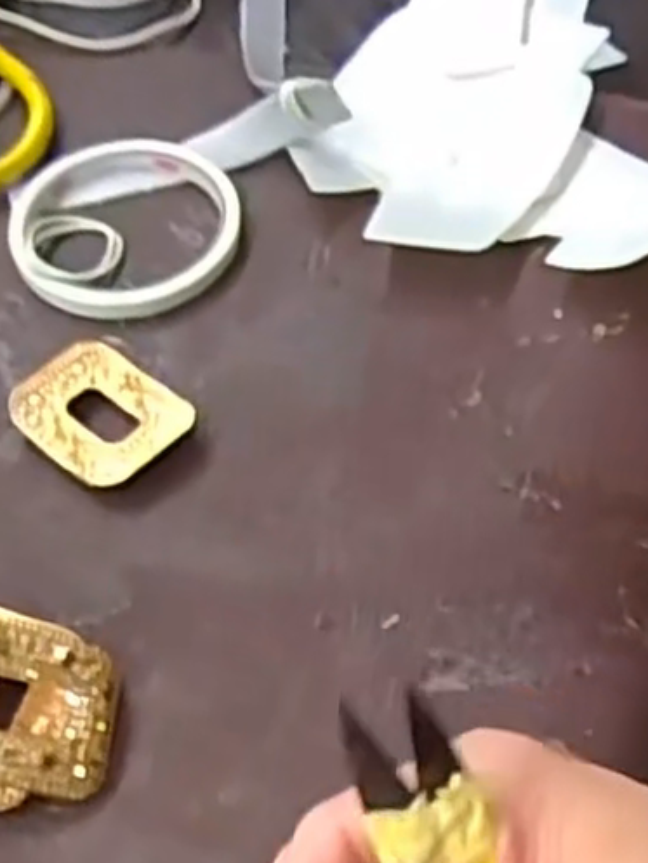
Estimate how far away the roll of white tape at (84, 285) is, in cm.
47.5
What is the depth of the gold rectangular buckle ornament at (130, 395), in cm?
41.9
